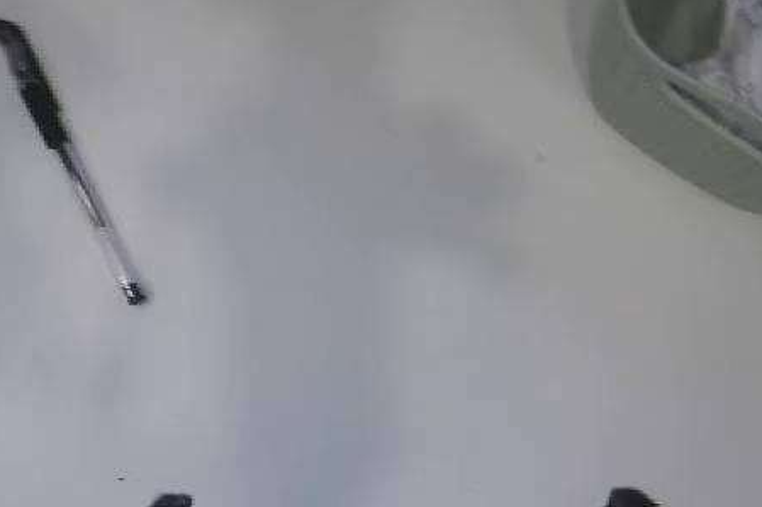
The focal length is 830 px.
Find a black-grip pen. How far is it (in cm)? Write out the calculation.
Location: (34, 85)
Edge pixels: (4, 20), (134, 304)
Span in the image = √((134 − 4)² + (304 − 20)²) = 312 px
True span ≈ 15.1 cm
Distance from the camera = focal length × true span / span in the image = 830 × 15.1 / 312 = 40.2 cm
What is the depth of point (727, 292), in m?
0.417
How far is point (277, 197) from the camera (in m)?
0.405
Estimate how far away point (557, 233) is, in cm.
41.4
